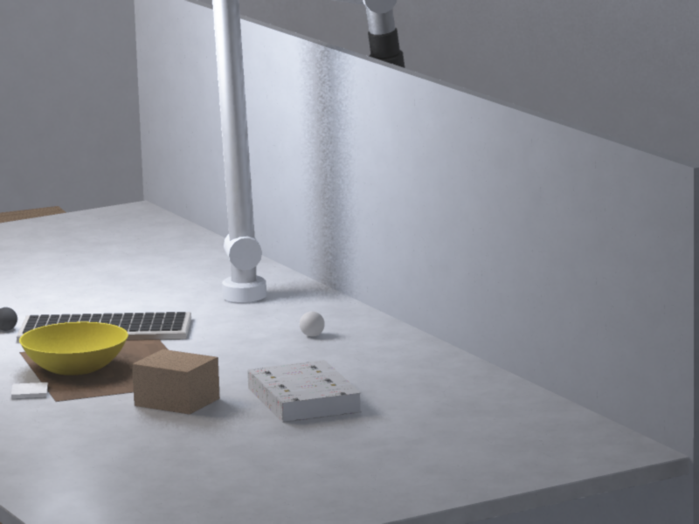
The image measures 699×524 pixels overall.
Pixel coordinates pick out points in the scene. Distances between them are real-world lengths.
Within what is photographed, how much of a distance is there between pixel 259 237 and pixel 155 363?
3.149ft

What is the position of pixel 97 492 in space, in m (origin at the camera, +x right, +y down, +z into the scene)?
(-0.382, 0.350, 4.554)

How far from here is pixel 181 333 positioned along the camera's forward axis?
5.32 meters

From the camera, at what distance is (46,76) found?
309.43 inches

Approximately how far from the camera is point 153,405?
494.2 cm

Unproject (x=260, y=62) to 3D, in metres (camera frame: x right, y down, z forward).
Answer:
(-0.169, -0.381, 5.741)

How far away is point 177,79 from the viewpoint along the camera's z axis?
19.970ft

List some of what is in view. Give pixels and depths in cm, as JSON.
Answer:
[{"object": "book", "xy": [304, 390], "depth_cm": 490.4}, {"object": "box", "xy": [176, 382], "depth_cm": 490.7}]

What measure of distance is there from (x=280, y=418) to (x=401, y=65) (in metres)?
0.88

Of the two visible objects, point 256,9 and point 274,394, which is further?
point 256,9

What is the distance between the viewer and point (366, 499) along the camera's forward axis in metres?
4.49

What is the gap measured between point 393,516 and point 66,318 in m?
1.18

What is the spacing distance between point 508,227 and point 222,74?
0.71 meters

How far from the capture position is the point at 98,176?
7872 millimetres

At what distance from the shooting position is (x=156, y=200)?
6.27m

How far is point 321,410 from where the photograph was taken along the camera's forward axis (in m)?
4.87

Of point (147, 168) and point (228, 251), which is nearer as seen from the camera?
point (228, 251)

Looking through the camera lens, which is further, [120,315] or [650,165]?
[120,315]
